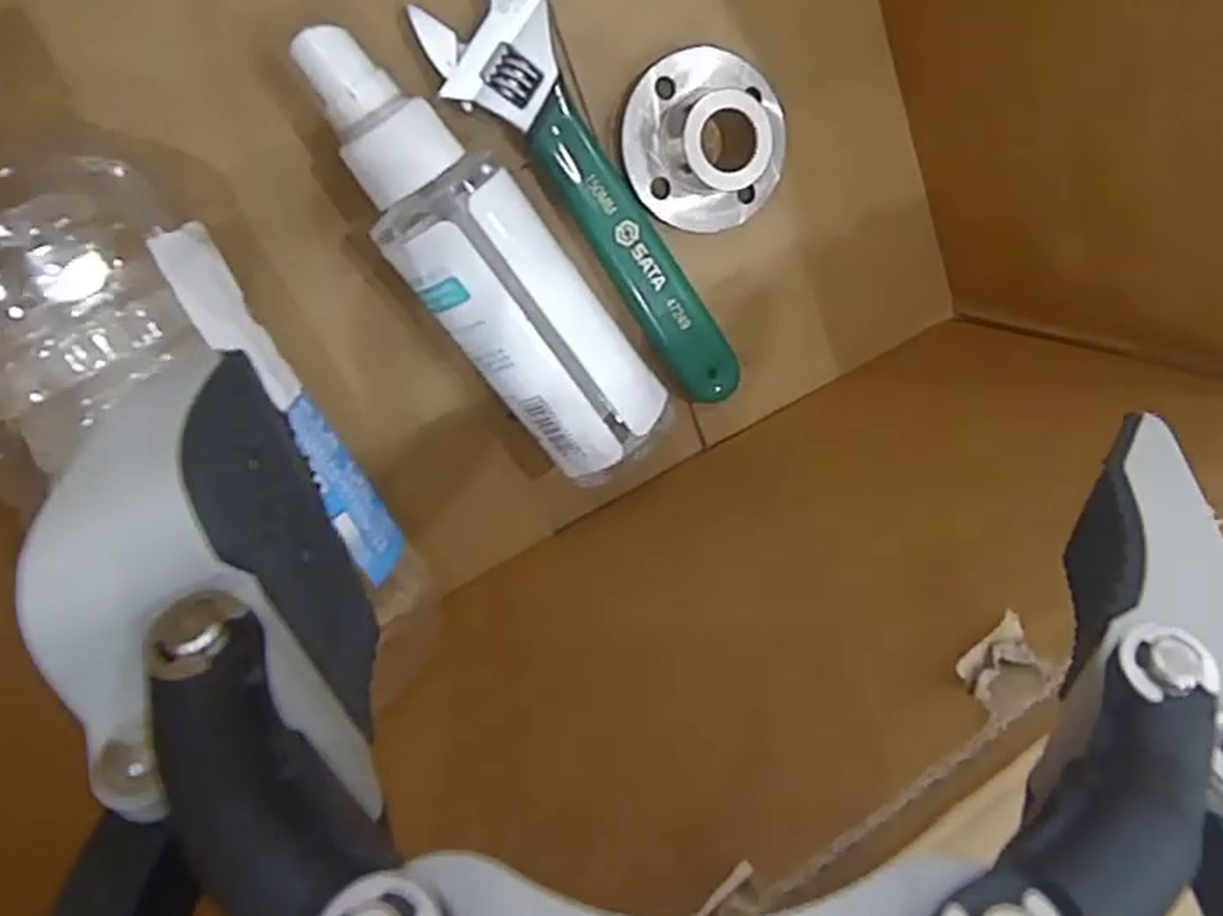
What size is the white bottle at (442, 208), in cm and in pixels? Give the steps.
Actual size ~ 13.8 cm
Edge pixels: (301, 34), (641, 452)
Apparent size = sqrt((641 - 301)**2 + (452 - 34)**2) = 539 px
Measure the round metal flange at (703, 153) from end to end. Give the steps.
Actual size ~ 5.3 cm
Edge pixels: (703, 46), (703, 232)
Apparent size = 232 - 46 = 186 px
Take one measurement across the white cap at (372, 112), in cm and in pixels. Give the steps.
Actual size ~ 4.5 cm
Edge pixels: (310, 26), (424, 184)
Apparent size = sqrt((424 - 310)**2 + (184 - 26)**2) = 195 px
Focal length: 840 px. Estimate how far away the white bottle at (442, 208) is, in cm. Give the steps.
Depth = focal length * actual size / apparent size = 840 * 13.8 / 539 = 21.5 cm
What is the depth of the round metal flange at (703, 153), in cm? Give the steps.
Depth = focal length * actual size / apparent size = 840 * 5.3 / 186 = 23.9 cm
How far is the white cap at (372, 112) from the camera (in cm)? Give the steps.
Depth = focal length * actual size / apparent size = 840 * 4.5 / 195 = 19.4 cm
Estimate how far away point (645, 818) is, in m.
0.167
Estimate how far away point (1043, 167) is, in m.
0.241
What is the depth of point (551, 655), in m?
0.217
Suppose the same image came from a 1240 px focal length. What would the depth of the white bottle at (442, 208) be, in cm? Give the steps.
Depth = focal length * actual size / apparent size = 1240 * 13.8 / 539 = 31.7 cm
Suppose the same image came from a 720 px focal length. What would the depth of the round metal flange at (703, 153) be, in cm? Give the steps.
Depth = focal length * actual size / apparent size = 720 * 5.3 / 186 = 20.5 cm
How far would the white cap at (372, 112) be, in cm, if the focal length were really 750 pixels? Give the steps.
Depth = focal length * actual size / apparent size = 750 * 4.5 / 195 = 17.3 cm
